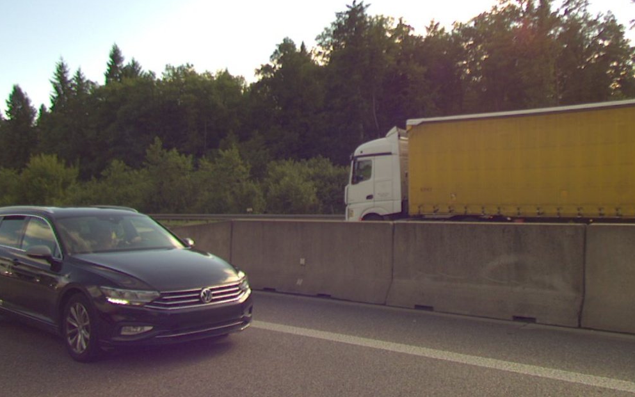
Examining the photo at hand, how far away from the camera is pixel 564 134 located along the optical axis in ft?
59.0

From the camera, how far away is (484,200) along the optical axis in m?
19.5

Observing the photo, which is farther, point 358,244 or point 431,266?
point 358,244

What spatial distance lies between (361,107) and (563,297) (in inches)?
2730

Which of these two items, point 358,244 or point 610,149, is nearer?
point 358,244

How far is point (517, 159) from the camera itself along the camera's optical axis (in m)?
18.9

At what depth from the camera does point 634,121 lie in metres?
16.9

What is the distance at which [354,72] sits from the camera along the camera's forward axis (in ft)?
258

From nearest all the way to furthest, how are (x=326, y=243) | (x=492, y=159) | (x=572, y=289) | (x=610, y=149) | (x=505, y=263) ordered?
(x=572, y=289), (x=505, y=263), (x=326, y=243), (x=610, y=149), (x=492, y=159)

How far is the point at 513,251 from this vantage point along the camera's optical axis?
7993 mm

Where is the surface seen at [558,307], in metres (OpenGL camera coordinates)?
(2.84, -1.24, -7.52)

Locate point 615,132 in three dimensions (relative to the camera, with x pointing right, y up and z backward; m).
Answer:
(8.01, 1.74, -17.17)

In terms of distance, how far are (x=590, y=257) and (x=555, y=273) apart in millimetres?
446

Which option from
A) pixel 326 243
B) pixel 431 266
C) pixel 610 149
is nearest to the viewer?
pixel 431 266

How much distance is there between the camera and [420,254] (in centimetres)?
886

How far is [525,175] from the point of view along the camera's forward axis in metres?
18.7

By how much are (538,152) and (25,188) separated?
56123 millimetres

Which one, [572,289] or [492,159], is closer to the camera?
[572,289]

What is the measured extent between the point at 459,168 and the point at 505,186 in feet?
5.14

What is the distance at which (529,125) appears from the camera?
18.6 meters

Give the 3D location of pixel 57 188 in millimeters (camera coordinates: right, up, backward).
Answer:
(-25099, 943, -61623)

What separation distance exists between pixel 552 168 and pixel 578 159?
0.76 metres

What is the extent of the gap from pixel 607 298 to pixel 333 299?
3.90m
